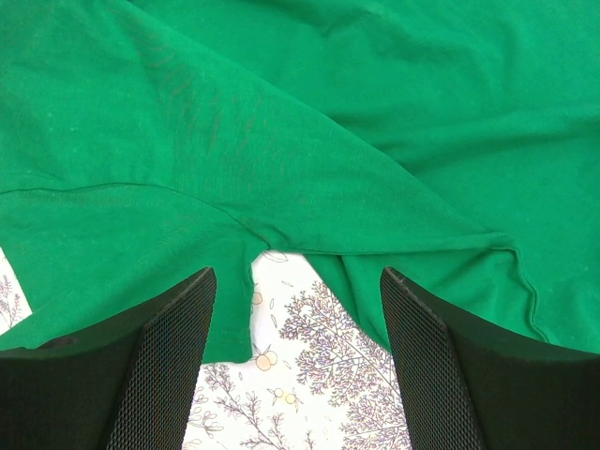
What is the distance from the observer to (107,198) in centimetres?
24.9

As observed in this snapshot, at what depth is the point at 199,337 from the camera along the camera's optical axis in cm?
12.6

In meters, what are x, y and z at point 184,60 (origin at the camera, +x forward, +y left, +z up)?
(0.250, 0.079, 0.115)

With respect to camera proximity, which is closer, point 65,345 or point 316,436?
point 65,345

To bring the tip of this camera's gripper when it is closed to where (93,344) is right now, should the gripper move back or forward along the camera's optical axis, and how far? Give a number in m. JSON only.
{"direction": "back", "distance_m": 0.076}

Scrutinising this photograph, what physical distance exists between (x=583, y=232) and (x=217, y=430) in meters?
0.289

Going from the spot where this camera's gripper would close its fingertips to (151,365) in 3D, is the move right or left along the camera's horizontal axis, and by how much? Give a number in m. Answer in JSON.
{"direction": "left", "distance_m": 0.034}

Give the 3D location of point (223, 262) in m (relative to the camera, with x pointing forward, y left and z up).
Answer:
(0.245, 0.051, -0.022)

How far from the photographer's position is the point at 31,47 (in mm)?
243

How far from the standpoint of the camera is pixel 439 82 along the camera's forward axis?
263 mm

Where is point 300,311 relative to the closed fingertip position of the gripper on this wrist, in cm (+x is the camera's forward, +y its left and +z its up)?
(10.3, -0.1, -3.7)

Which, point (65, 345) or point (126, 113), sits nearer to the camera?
point (65, 345)

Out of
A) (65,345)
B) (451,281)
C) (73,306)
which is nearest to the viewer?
(65,345)

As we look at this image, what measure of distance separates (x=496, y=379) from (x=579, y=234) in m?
0.257

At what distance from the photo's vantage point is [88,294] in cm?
22.5

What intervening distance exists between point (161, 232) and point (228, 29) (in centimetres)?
15.0

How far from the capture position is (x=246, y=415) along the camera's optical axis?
246 millimetres

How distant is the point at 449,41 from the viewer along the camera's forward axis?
266mm

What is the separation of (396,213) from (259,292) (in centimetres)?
10.8

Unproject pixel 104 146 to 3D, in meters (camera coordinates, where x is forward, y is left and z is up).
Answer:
(0.249, 0.134, 0.056)

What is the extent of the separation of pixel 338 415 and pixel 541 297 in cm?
15.9

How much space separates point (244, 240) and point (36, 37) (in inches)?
7.64

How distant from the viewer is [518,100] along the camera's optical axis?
0.264 meters

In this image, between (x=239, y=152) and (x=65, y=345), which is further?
(x=239, y=152)

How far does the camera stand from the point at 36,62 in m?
0.245

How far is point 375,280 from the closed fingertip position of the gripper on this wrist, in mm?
106

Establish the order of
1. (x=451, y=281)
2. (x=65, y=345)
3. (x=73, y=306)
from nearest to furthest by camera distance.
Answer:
(x=65, y=345), (x=73, y=306), (x=451, y=281)
